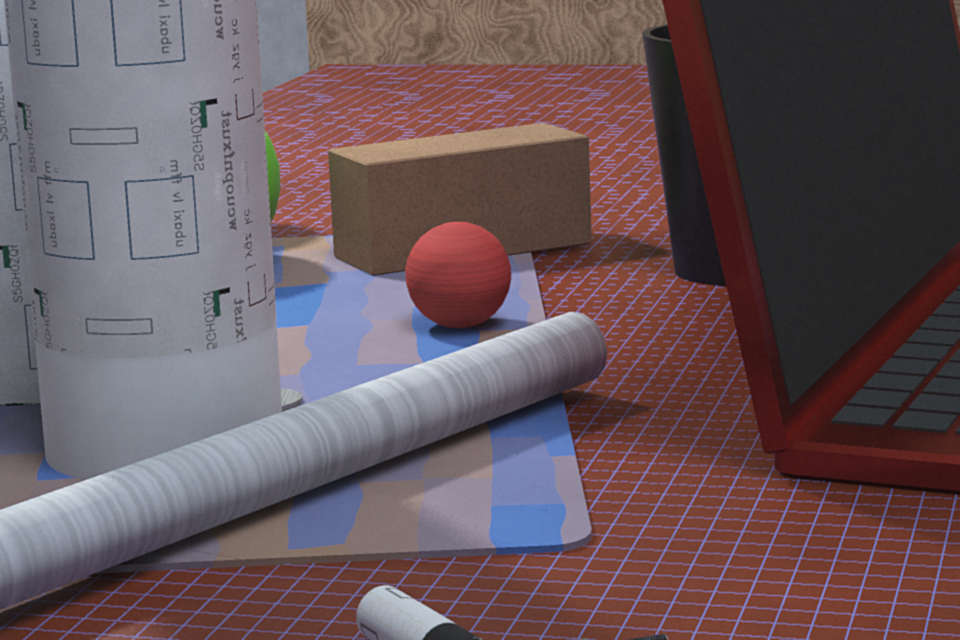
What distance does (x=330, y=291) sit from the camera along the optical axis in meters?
0.931

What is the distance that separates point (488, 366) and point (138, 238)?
0.122 metres

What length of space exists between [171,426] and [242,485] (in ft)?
0.183

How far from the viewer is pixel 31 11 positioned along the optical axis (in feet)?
2.215

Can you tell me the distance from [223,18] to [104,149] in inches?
2.06

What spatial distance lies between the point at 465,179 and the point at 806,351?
28.2cm

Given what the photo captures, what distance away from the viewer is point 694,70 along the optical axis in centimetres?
66.9

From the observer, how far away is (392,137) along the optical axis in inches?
50.55

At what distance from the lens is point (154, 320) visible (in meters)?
0.690

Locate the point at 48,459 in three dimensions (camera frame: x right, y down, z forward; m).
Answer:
(-0.136, 0.044, 0.724)

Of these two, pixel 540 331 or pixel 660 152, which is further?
pixel 660 152

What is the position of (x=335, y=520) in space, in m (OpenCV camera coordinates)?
(-0.042, 0.058, 0.663)

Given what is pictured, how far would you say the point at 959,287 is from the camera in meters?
0.854

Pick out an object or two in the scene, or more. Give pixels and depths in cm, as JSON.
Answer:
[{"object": "ball", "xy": [458, 275], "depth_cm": 84.5}]

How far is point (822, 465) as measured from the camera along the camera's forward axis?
0.683m

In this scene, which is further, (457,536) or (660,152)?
(660,152)

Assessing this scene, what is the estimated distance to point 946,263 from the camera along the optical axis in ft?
2.865
